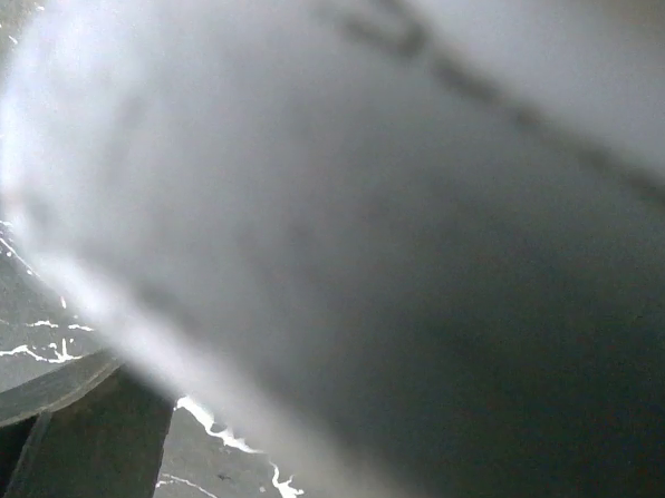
The spot at 92,362 is how far from the camera (centimeters)? -> Roughly 9.7 centimetres
Depth comparison between the spot at 44,355 and the spot at 23,413: which is farther? -> The spot at 44,355
distance from camera to the spot at 18,48 (centimeters)? -> Roughly 15.1 centimetres
Determine whether the spot at 186,448 is positioned at a distance of less than 30 centimetres from the camera. (Y/N) -> Y
Roughly how far is the spot at 18,48 from the spot at 48,404 in the actual scene (centimeters)? -> Roughly 13.2 centimetres
